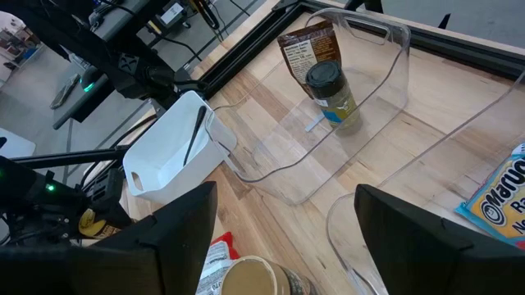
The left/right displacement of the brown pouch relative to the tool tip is 5.3cm right.
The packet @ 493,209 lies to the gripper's right.
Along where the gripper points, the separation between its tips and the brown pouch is 29.5cm.
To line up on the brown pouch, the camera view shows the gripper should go up.
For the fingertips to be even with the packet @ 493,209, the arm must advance 9.5cm.
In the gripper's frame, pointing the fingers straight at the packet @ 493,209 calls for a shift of 18.5cm right and 7.1cm down.
